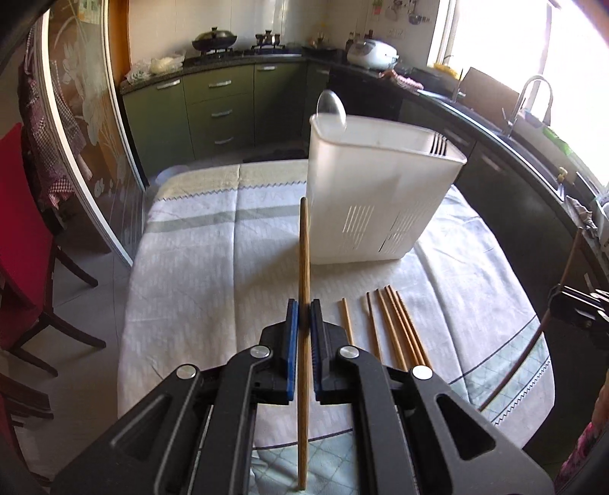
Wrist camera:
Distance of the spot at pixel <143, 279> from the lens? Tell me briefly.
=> Close to 0.241 metres.
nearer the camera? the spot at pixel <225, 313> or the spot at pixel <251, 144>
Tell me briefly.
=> The spot at pixel <225, 313>, by the look of it.
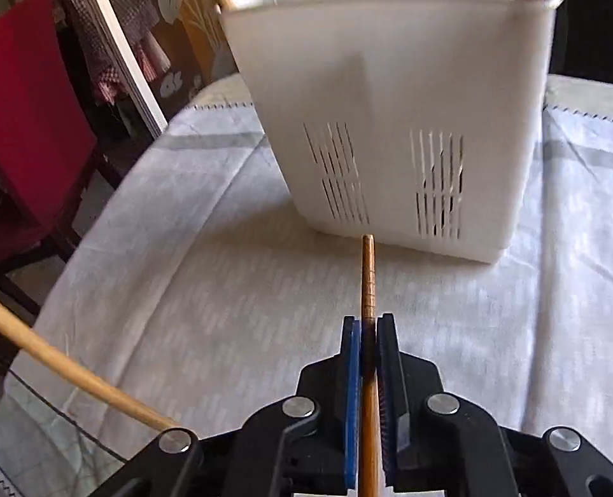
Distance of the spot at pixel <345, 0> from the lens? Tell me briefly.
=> Close to 0.118 metres.
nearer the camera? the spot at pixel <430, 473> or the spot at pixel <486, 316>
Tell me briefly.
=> The spot at pixel <430, 473>, by the look of it.
